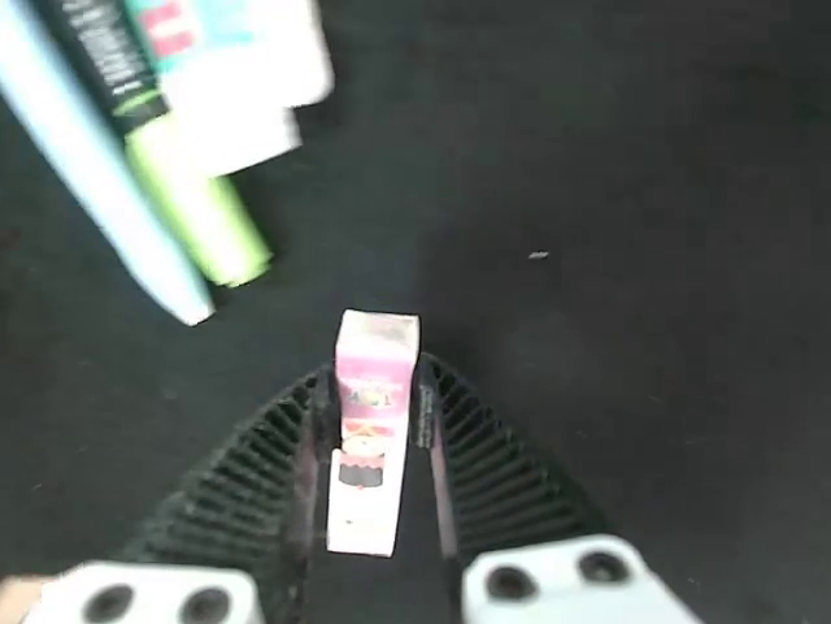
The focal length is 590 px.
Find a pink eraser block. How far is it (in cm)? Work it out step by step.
Position in the image: (377, 351)
Edge pixels: (342, 430), (407, 437)
Apparent size = √((407 - 342)² + (437 - 430)²) = 65 px
Actual size ≈ 1.4 cm
Depth = focal length × actual size / apparent size = 590 × 1.4 / 65 = 12.7 cm
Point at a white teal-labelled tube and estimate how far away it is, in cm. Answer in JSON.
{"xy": [42, 90], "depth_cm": 13.2}
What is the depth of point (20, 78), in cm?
13.1
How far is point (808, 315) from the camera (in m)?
0.162
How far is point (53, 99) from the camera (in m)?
0.133
